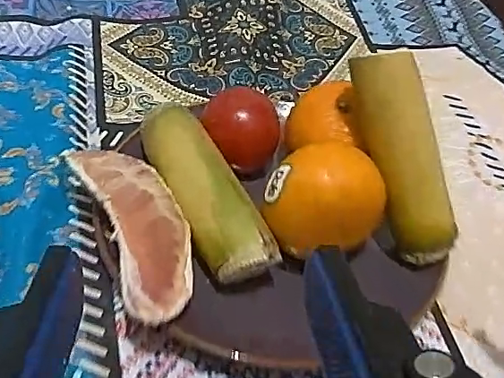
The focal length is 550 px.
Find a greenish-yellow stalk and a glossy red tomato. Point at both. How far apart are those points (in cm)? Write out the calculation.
Greenish-yellow stalk: at (209, 205), depth ≈ 26.2 cm
Glossy red tomato: at (241, 129), depth ≈ 30.7 cm
Gap in the image plane ≈ 4.0 cm
Depth gap = 30.7 - 26.2 = 4.5 cm
Distance = √(gap in the image plane² + depth gap²) = √(4.0² + 4.5²) = 6.0 cm
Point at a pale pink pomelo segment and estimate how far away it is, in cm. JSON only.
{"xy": [147, 232], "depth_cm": 24.6}
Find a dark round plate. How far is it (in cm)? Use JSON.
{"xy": [286, 330], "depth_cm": 24.3}
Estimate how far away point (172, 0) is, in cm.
47.0
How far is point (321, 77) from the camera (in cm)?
41.7
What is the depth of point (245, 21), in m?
0.430
